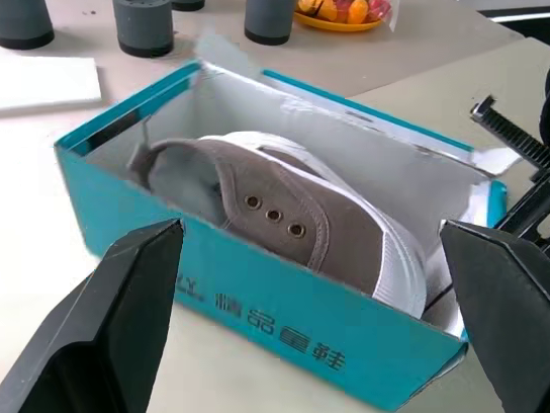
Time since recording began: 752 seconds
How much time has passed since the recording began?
752 seconds have passed since the recording began.

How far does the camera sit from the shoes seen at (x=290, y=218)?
198 mm

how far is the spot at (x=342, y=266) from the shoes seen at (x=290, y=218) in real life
35 mm

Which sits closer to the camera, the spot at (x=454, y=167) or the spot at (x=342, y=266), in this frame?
The spot at (x=342, y=266)

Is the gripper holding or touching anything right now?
It doesn't appear to be holding anything.

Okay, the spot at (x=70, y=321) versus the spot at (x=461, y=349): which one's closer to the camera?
The spot at (x=70, y=321)

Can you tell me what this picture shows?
An open teal box with grey and white shoes inside sits on a pale tabletop between two dark gripper fingers, with dark grey cylindrical objects and a yellow dish of orange items behind it.

